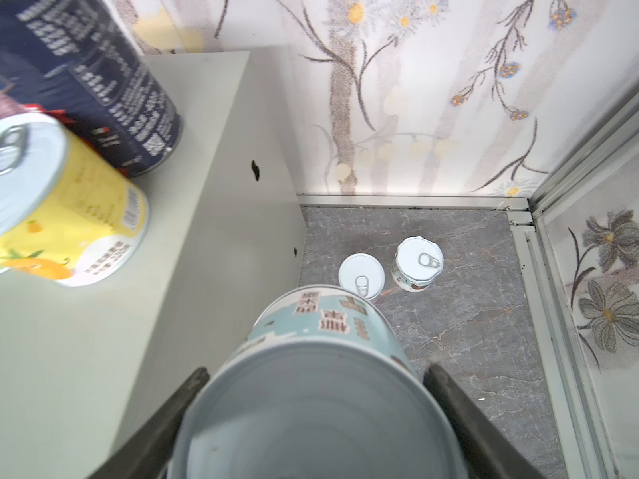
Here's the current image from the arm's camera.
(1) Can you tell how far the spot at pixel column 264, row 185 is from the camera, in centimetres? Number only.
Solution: 30.8
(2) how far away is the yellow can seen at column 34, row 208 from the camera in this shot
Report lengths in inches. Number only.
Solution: 4.8
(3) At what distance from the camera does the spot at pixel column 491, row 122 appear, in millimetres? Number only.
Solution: 425
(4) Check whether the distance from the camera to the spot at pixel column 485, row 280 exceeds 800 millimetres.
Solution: no
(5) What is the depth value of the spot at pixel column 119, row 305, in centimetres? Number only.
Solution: 16.2
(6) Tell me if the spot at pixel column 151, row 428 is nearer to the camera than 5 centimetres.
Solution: no
